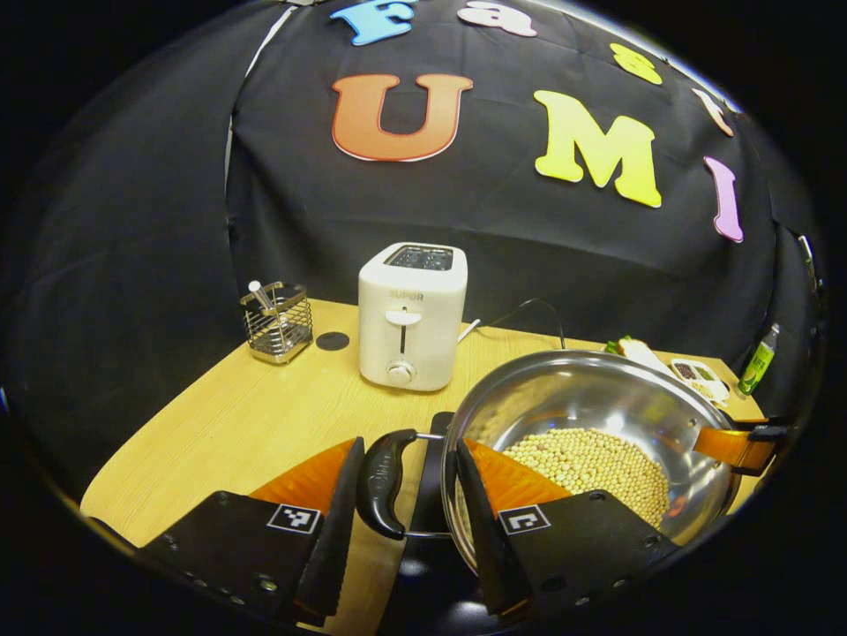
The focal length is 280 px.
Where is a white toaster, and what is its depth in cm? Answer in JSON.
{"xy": [414, 276], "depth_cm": 27.2}
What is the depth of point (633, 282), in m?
0.531
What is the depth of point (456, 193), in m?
0.517
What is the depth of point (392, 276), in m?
0.270
